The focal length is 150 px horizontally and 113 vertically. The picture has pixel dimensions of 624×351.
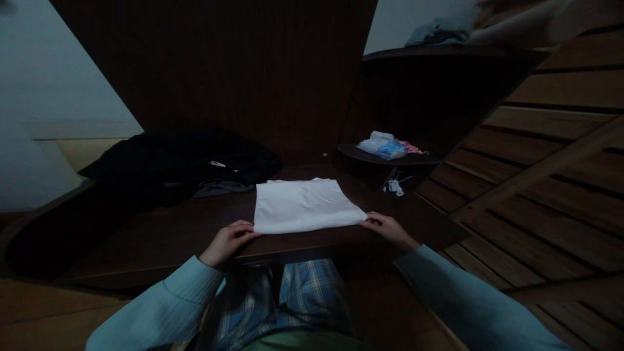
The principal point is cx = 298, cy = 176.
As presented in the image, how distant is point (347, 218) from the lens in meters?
0.349

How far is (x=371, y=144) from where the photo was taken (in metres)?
0.534

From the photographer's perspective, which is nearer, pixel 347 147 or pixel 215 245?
pixel 215 245

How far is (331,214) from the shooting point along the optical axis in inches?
13.80

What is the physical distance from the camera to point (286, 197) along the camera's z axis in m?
0.444

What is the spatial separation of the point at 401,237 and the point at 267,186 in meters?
0.376

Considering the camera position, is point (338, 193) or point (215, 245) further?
point (338, 193)

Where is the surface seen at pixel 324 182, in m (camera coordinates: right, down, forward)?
(0.087, 0.027, 0.510)

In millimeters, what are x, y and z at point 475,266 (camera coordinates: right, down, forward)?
(751, 507, 641)

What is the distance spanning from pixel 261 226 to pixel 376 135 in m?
0.546

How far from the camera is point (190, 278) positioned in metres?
0.236

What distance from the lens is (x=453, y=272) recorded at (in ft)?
0.845

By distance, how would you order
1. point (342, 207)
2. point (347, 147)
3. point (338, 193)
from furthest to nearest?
point (347, 147)
point (338, 193)
point (342, 207)

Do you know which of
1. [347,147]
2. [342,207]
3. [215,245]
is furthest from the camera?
[347,147]

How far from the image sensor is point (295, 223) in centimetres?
33.1

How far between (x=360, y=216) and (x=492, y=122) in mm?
708

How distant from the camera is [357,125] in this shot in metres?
0.600

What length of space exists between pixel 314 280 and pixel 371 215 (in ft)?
0.955

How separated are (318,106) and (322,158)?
0.871 feet

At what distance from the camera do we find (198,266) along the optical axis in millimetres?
247

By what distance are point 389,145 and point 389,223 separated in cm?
32.6

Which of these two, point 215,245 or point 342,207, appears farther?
point 342,207

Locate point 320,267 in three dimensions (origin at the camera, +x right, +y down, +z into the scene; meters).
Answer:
(0.063, 0.349, 0.437)
